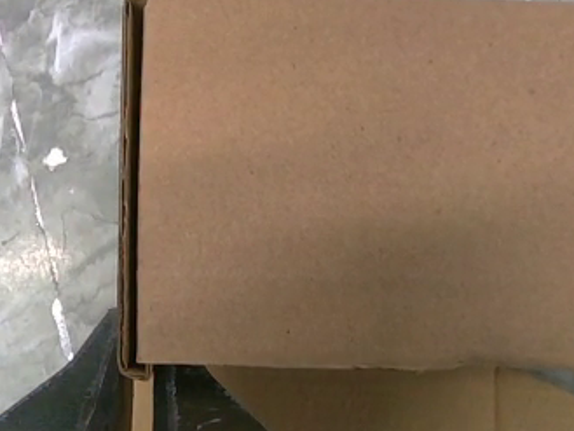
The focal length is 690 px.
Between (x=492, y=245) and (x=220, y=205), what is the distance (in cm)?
4.1

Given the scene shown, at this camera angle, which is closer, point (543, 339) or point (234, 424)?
point (234, 424)

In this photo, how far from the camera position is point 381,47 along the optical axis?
0.366 ft

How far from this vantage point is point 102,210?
199mm

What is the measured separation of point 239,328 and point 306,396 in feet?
0.338

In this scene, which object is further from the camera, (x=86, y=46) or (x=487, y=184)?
(x=86, y=46)

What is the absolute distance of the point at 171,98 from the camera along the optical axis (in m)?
0.106

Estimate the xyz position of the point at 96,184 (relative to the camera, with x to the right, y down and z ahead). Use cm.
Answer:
(-5.7, -1.0, 20.0)

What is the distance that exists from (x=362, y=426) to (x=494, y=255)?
10.6 cm

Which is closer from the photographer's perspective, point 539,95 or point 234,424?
point 234,424

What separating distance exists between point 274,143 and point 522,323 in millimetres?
46

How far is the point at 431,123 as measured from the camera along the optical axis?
11.0 cm

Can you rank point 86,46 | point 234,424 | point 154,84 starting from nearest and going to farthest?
point 234,424 < point 154,84 < point 86,46

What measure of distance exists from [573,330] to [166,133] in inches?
2.67

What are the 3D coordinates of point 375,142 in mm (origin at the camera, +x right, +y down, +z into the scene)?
(13, -11, 109)

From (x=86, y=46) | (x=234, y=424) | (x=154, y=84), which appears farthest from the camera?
(x=86, y=46)

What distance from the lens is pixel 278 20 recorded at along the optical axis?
11.0 cm

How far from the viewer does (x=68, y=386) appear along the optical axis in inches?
3.72

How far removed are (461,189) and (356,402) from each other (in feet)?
0.354

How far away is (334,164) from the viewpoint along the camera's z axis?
0.352 ft

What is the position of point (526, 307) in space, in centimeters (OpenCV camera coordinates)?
(3.5, 1.4, 10.8)

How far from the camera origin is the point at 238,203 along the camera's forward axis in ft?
0.342

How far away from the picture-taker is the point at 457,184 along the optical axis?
10.9cm
